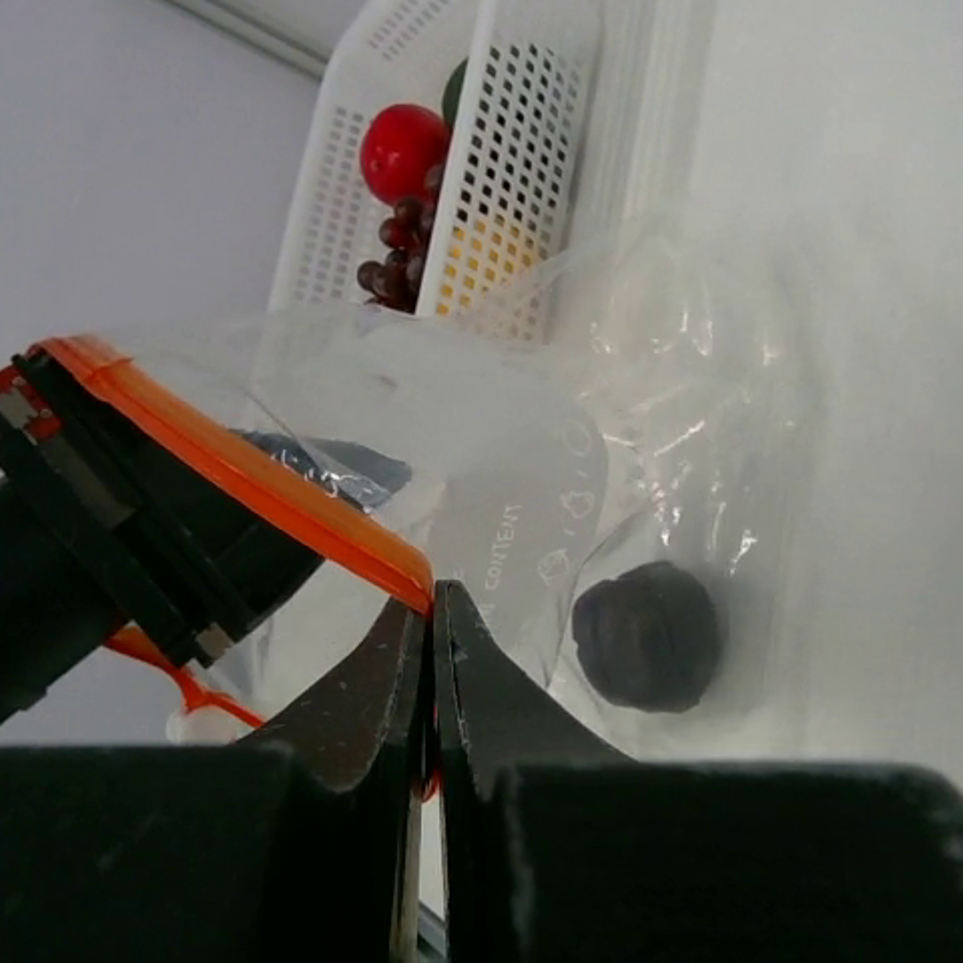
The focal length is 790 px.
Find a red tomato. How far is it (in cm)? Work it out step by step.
Pixel: (406, 139)
Endpoints: (375, 194), (427, 111)
Apparent size = √((427 - 375)² + (194 - 111)²) = 98 px
Real size ≈ 7.0 cm
Depth = focal length · real size / apparent size = 790 · 7.0 / 98 = 56.4 cm
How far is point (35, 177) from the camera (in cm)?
71.0
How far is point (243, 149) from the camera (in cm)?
81.2
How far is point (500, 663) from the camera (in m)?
0.102
